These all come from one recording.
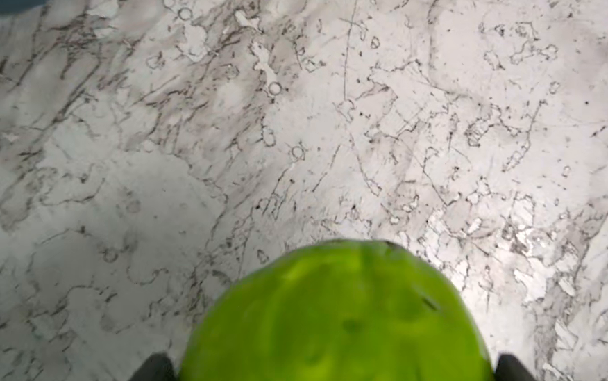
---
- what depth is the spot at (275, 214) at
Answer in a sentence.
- The spot at (275, 214) is at a depth of 18.6 cm.
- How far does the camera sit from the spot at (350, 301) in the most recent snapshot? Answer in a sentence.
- Looking through the camera, the spot at (350, 301) in the most recent snapshot is about 8.3 cm away.
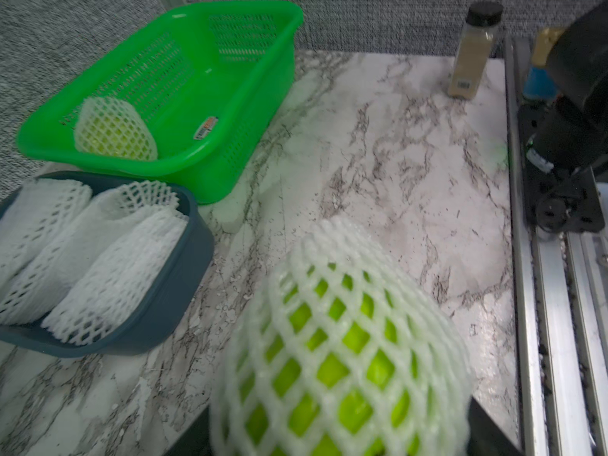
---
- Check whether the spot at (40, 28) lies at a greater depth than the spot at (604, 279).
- yes
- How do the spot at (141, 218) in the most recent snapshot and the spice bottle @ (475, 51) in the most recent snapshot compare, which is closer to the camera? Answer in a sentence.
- Of the spot at (141, 218) in the most recent snapshot and the spice bottle @ (475, 51) in the most recent snapshot, the one in front from the camera's view is the spot at (141, 218) in the most recent snapshot.
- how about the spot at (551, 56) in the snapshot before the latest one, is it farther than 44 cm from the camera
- no
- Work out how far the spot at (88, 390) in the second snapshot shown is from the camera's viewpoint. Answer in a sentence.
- Measured from the camera, the spot at (88, 390) in the second snapshot shown is 26.4 cm away.
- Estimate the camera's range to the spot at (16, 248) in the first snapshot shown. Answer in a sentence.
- By my estimate, the spot at (16, 248) in the first snapshot shown is 17.4 cm from the camera.
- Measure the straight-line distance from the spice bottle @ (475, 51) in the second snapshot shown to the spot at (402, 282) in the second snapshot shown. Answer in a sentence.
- The Euclidean distance from the spice bottle @ (475, 51) in the second snapshot shown to the spot at (402, 282) in the second snapshot shown measures 40.2 cm.
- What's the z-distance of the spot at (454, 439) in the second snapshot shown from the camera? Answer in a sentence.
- The spot at (454, 439) in the second snapshot shown lies at roughly 5.4 cm from the camera.
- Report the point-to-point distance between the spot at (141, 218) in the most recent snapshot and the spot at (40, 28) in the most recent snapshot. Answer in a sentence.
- The spot at (141, 218) in the most recent snapshot and the spot at (40, 28) in the most recent snapshot are 47.0 cm apart.
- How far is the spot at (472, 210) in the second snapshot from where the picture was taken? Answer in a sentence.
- The camera sees the spot at (472, 210) in the second snapshot at a depth of 27.8 cm.
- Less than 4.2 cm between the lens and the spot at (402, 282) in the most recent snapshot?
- no
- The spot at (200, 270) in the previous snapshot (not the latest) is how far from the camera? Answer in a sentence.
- The spot at (200, 270) in the previous snapshot (not the latest) is at a depth of 18.1 cm.
